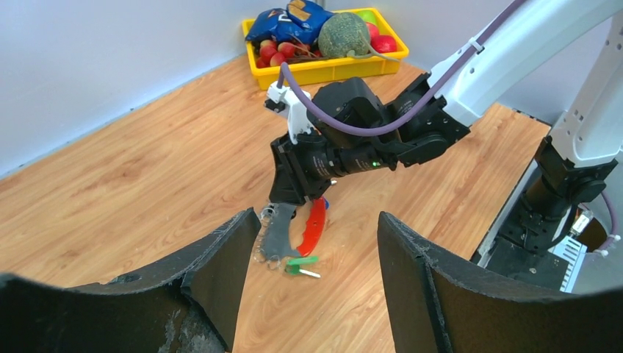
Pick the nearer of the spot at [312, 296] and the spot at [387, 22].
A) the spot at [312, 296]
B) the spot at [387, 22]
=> A
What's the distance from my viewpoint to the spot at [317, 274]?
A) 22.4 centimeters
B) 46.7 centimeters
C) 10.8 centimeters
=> B
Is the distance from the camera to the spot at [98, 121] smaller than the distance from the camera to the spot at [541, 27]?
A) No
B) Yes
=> A
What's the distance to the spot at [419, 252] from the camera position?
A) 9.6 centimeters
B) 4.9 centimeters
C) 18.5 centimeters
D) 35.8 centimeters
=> A
